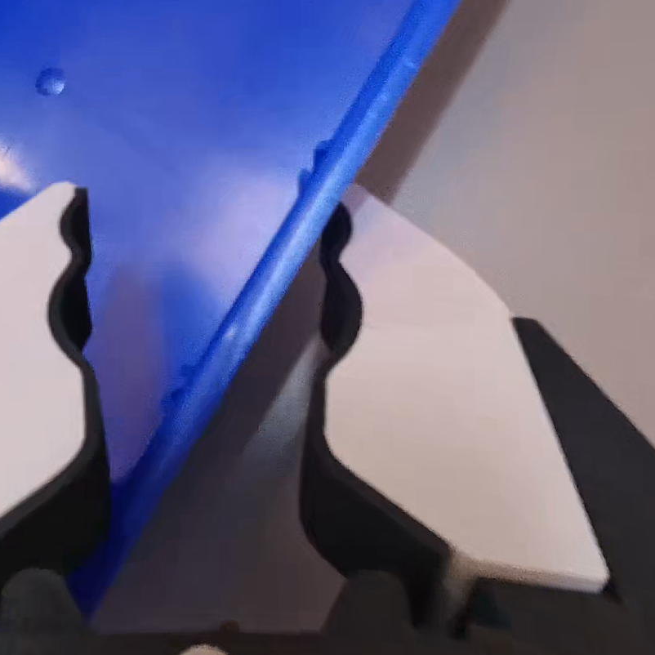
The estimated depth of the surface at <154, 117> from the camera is 7.4 in.
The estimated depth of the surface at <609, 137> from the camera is 7.7 in.
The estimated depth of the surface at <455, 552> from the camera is 2.8 in.
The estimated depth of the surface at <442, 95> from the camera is 7.7 in.
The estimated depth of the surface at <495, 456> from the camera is 3.2 in.
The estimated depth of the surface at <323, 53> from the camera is 7.5 in.
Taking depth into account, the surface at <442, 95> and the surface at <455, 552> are 6.1 in apart.
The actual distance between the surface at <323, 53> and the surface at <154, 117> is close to 2.2 in.
